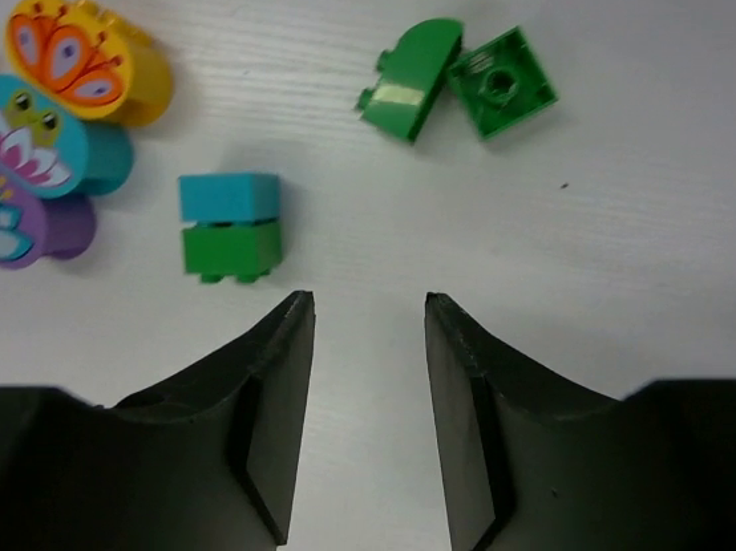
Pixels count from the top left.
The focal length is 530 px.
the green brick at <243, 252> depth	208 millimetres
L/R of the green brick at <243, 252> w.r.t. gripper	left
